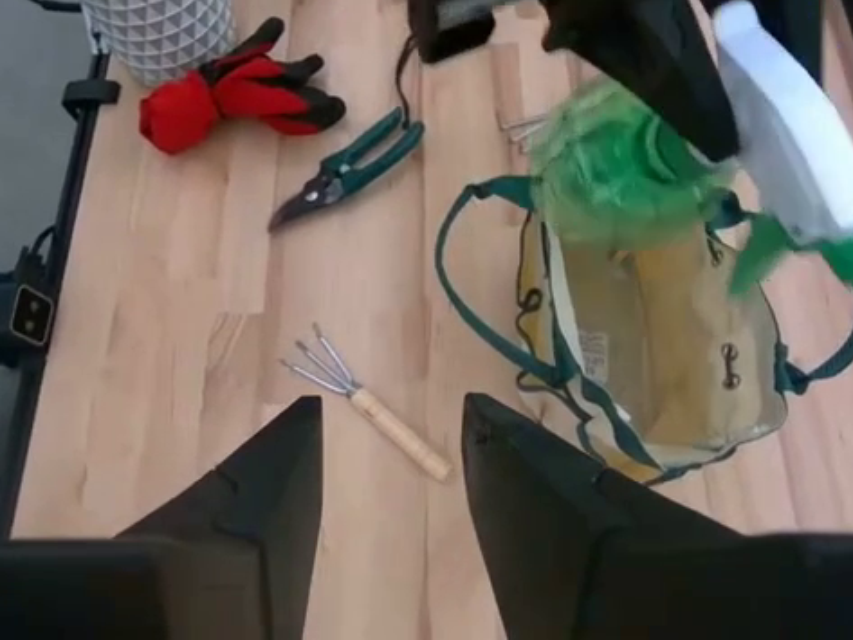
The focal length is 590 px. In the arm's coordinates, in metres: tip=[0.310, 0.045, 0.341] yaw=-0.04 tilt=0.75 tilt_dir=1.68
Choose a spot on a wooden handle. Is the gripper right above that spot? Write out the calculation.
Wooden handle: pixel (437, 466)
Spot straight below the gripper: (422, 516)
Gap right in the image ≈ 0.013 m
Gap up in the image ≈ 0.035 m
Image right, in the arm's axes = (cos(yaw), sin(yaw)) = (cos(-0.04), sin(-0.04)) = (0.999, -0.040)
Image up, in the arm's axes = (-sin(yaw), cos(yaw)) = (0.040, 0.999)
Move = gap right × image right + gap up × image up = 0.013 × (0.999, -0.040) + 0.035 × (0.040, 0.999) = (0.014, 0.034) m
Goal = tip + move = (0.310, 0.045) + (0.014, 0.034) = (0.324, 0.079) m
Length of the move = √(0.014² + 0.034²) = 0.037 m
Lined up (within 0.02 m)? 0.037 ≥ 0.02, so no
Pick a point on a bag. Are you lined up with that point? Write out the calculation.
Bag: pixel (660, 377)
Spot straight below the gripper: (422, 516)
Gap right in the image ≈ 0.178 m
Gap up in the image ≈ 0.093 m
Image right, in the arm's axes = (cos(yaw), sin(yaw)) = (cos(-0.04), sin(-0.04)) = (0.999, -0.040)
Image up, in the arm's axes = (-sin(yaw), cos(yaw)) = (0.040, 0.999)
Move = gap right × image right + gap up × image up = 0.178 × (0.999, -0.040) + 0.093 × (0.040, 0.999) = (0.182, 0.086) m
Goal = tip + move = (0.310, 0.045) + (0.182, 0.086) = (0.492, 0.131) m
Length of the move = √(0.182² + 0.086²) = 0.201 m
Lined up (within 0.02 m)? 0.201 ≥ 0.02, so no
